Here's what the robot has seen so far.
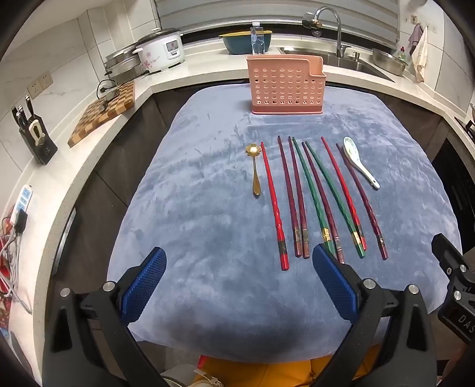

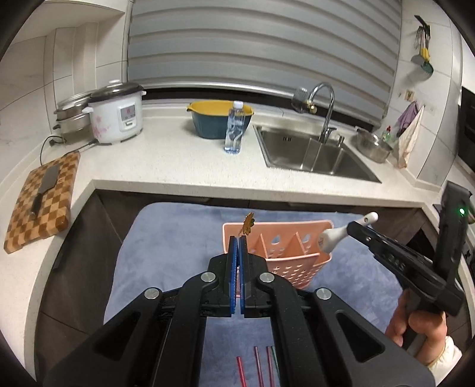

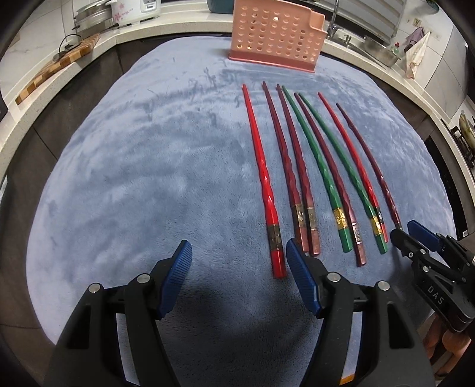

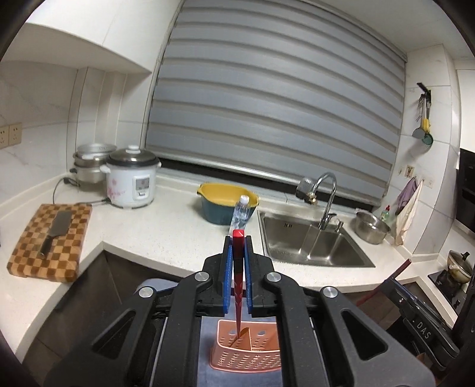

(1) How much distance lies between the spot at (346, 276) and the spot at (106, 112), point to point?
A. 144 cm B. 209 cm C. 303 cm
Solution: A. 144 cm
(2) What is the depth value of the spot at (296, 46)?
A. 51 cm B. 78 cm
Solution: B. 78 cm
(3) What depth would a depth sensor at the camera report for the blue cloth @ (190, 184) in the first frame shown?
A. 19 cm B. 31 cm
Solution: B. 31 cm
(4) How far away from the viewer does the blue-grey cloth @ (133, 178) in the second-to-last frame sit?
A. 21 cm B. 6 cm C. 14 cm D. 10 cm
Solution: C. 14 cm
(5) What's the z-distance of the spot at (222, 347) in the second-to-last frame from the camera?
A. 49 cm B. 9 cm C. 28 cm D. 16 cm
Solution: B. 9 cm
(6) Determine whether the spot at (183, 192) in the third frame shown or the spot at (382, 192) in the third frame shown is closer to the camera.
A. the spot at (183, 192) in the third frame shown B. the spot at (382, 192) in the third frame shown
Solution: A. the spot at (183, 192) in the third frame shown
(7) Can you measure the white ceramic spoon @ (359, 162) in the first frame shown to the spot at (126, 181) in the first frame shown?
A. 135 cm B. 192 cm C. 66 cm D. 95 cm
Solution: C. 66 cm
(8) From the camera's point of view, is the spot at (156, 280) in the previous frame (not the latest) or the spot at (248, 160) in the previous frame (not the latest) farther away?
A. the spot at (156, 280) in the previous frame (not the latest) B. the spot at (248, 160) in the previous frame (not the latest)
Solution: B. the spot at (248, 160) in the previous frame (not the latest)
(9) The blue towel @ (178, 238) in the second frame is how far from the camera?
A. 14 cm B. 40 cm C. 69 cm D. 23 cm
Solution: B. 40 cm
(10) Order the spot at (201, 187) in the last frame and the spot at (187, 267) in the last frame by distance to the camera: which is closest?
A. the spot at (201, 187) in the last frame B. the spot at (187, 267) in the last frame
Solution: B. the spot at (187, 267) in the last frame
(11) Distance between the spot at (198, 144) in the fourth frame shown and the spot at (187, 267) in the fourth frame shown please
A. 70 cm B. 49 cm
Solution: A. 70 cm
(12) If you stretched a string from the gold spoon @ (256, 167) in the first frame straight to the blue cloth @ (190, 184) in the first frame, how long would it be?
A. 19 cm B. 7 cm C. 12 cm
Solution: C. 12 cm
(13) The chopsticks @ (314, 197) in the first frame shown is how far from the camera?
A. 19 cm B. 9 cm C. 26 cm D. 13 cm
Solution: C. 26 cm
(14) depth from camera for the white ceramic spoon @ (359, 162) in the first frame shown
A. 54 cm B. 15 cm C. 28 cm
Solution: C. 28 cm
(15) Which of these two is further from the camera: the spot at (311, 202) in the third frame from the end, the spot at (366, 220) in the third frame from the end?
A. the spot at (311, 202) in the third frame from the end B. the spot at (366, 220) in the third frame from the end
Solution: A. the spot at (311, 202) in the third frame from the end
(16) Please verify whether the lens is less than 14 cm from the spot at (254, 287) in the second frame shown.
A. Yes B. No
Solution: A. Yes
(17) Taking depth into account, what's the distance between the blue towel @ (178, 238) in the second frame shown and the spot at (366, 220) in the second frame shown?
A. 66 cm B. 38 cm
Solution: B. 38 cm
